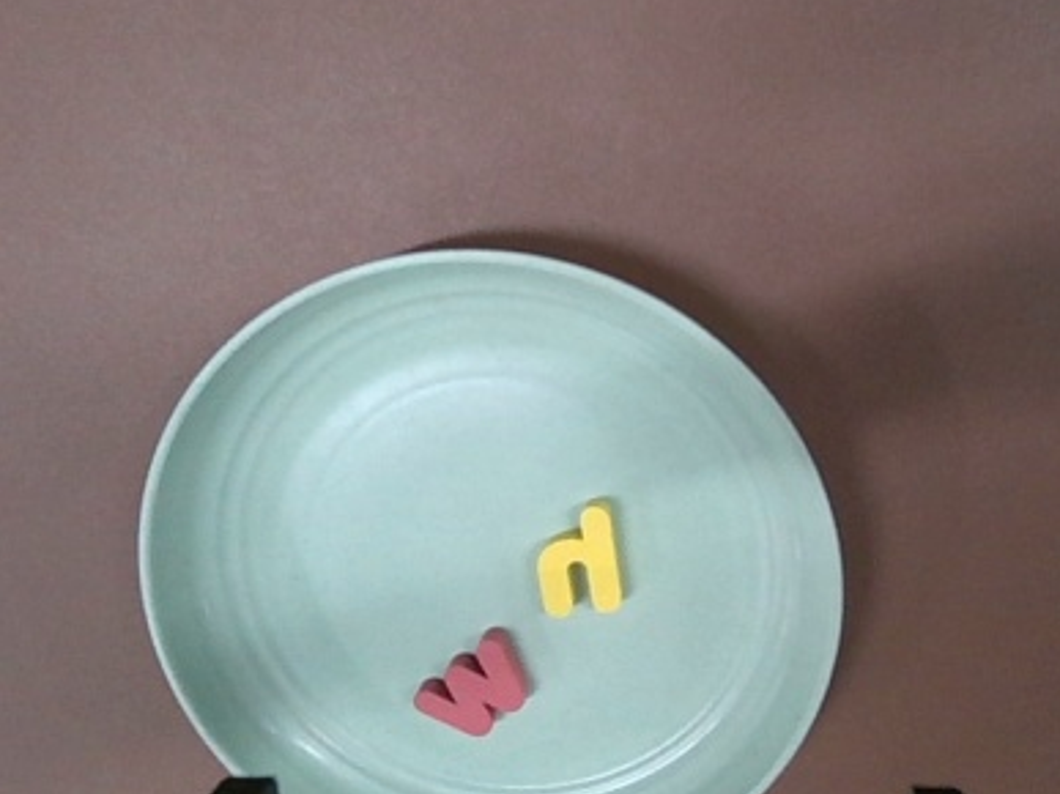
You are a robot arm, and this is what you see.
If the camera can't move and both are equally far away, which of the soft red zigzag letter or the green plate at x=371, y=466 would need a more telephoto setting to fill the picture?
Answer:
the soft red zigzag letter
Which would take more copies to span the length of a table: the green plate at x=371, y=466 or the soft red zigzag letter?
Answer:
the soft red zigzag letter
